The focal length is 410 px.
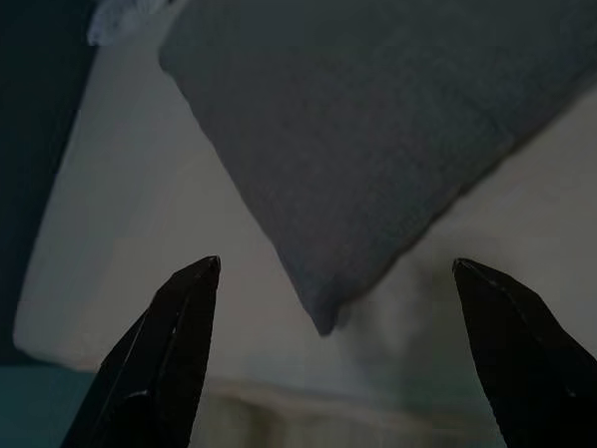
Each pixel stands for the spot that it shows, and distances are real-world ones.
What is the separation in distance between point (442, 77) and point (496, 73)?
28 millimetres

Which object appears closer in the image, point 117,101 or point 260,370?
point 260,370

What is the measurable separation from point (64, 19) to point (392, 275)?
977 millimetres

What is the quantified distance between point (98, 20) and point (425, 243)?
3.249 ft

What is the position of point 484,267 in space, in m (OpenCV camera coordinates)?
(0.048, 0.011, 0.103)

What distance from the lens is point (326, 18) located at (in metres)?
0.313

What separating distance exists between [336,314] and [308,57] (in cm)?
19.3

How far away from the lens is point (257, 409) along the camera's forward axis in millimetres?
358

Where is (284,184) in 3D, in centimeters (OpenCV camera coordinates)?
(-1.0, -2.8, 28.1)

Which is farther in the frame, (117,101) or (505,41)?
(117,101)

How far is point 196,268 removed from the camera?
0.102 m

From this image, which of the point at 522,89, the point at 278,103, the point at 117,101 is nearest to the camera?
the point at 522,89

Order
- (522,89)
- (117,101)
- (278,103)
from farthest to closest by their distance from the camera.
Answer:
(117,101)
(278,103)
(522,89)

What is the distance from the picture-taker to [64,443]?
2.43 inches

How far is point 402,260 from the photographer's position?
0.323m

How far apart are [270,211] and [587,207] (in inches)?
8.55

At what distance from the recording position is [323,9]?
0.321m

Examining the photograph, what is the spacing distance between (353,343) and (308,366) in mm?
46

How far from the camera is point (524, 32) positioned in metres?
0.216

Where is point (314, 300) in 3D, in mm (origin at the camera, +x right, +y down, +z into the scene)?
(11, 51, 269)

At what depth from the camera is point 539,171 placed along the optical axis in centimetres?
29.6

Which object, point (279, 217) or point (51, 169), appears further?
point (51, 169)

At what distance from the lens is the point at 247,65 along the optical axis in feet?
1.172
